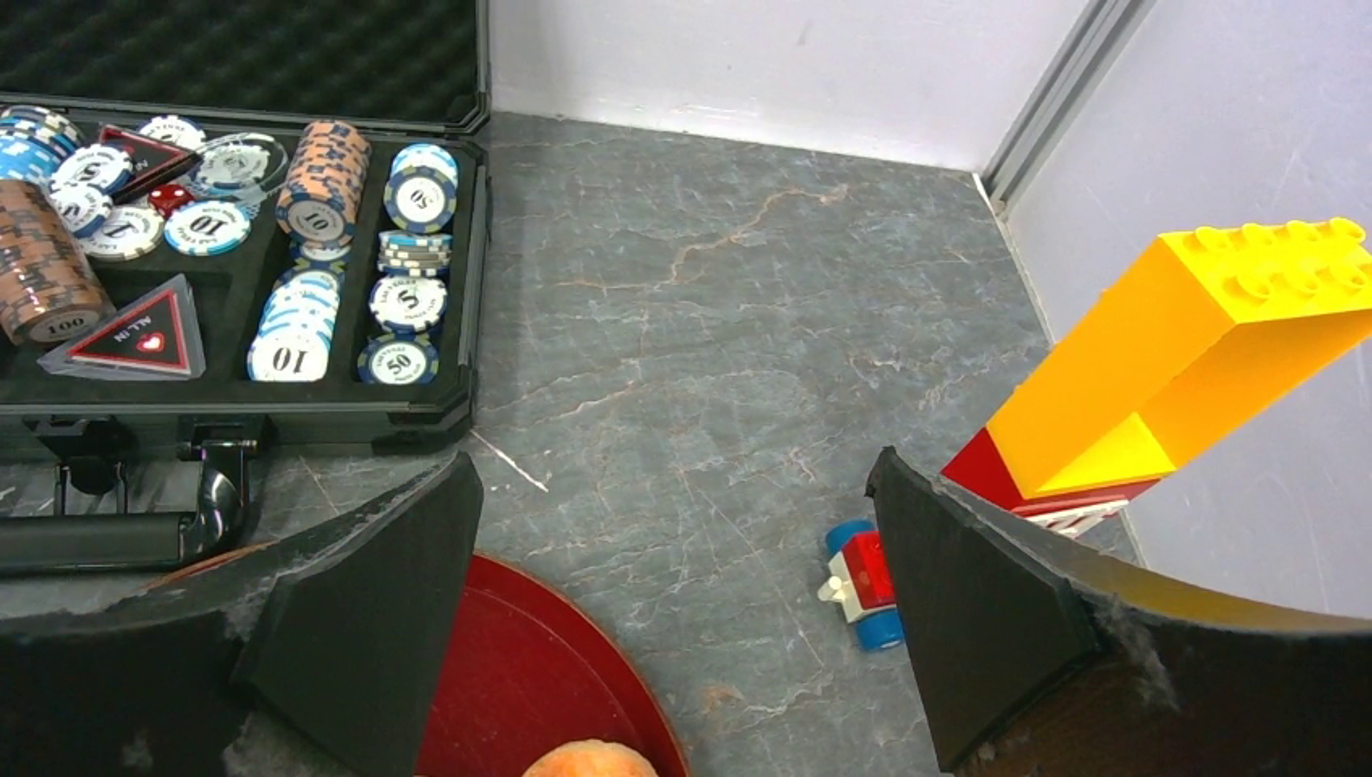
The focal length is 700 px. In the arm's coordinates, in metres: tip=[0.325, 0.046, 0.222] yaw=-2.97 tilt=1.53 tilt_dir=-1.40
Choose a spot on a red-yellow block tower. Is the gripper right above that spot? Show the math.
Red-yellow block tower: pixel (1236, 308)
Going straight down, the gripper lands at: (609, 702)
Gap right in the image: about 0.136 m
Gap up in the image: about 0.043 m
Image right, in the arm's axes = (cos(yaw), sin(yaw)) = (cos(-2.97), sin(-2.97)) = (-0.985, -0.171)
Image up, in the arm's axes = (-sin(yaw), cos(yaw)) = (0.171, -0.985)
Move = gap right * image right + gap up * image up = 0.136 * (-0.985, -0.171) + 0.043 * (0.171, -0.985) = (-0.127, -0.066) m
New position = tip + move = (0.325, 0.046) + (-0.127, -0.066) = (0.198, -0.020) m
Length of the move = sqrt((-0.127)^2 + (-0.066)^2) = 0.143 m
Lined up (within 0.02 m)? 0.143 >= 0.02, so no
